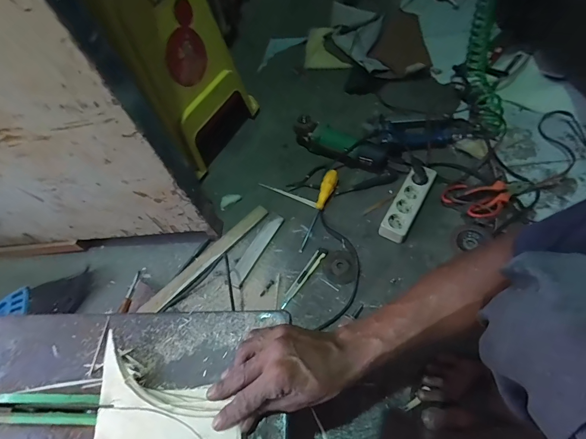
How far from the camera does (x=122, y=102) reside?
457 mm

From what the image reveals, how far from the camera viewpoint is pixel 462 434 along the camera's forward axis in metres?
0.531

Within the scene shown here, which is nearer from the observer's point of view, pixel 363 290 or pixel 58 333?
pixel 58 333

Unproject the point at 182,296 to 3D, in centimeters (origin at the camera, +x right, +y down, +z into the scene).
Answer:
(-23.6, 16.3, 71.6)

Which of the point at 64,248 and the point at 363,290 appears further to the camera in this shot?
the point at 64,248

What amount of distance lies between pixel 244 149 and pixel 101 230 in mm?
406

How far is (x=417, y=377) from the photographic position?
582 mm

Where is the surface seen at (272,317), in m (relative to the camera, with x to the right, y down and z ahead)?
(-0.026, 0.125, 0.429)

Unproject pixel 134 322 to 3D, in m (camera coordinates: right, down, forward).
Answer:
(-0.211, 0.137, 0.446)

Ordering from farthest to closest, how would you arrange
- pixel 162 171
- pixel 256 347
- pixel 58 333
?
1. pixel 162 171
2. pixel 58 333
3. pixel 256 347

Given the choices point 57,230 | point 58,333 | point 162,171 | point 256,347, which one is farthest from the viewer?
point 57,230

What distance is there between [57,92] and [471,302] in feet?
1.835

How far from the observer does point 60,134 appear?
0.492 m

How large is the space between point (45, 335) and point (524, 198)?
941 millimetres

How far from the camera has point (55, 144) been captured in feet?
1.672

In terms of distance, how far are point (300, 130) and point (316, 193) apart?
0.174 m

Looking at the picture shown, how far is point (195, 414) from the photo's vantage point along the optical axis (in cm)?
36.2

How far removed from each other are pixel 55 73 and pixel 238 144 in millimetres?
528

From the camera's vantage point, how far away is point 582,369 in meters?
0.203

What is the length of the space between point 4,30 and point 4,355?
1.314 ft

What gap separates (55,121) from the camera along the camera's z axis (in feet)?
1.547

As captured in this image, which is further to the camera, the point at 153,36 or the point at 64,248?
the point at 64,248

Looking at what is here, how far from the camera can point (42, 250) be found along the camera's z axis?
2.641ft
